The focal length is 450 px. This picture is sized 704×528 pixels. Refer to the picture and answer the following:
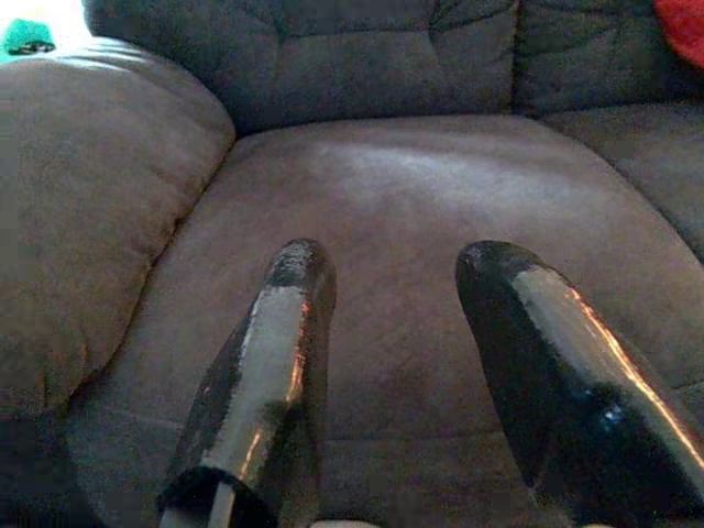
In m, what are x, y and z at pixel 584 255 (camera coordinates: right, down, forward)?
(0.194, 0.004, 0.363)

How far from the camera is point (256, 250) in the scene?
38.0cm

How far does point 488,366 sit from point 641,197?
1.529 feet

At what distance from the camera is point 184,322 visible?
0.332 metres

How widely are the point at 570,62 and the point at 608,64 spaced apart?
5.8 cm

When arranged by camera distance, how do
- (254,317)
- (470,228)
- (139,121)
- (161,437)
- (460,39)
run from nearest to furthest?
(254,317)
(161,437)
(470,228)
(139,121)
(460,39)

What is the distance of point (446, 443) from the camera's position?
1.009 ft

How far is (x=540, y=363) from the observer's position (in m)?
0.062

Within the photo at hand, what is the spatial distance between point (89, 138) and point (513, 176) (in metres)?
0.396

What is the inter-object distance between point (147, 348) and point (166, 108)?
0.311 metres

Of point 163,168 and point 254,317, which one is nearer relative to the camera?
point 254,317

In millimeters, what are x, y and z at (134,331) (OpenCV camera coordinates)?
(-161, 61, 330)

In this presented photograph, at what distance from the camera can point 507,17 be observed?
0.683 m

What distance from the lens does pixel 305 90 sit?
2.168 feet

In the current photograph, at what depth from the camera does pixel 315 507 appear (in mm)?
66

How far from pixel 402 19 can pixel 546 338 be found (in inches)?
27.18

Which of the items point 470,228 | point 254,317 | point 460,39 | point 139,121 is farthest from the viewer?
point 460,39

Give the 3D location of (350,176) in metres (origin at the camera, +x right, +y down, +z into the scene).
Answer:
(0.000, -0.078, 0.464)

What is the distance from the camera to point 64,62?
1.622ft

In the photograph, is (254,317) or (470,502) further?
(470,502)

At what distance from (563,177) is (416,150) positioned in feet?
0.531

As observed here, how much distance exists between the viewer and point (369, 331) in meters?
0.317

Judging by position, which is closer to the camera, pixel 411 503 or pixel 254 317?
pixel 254 317
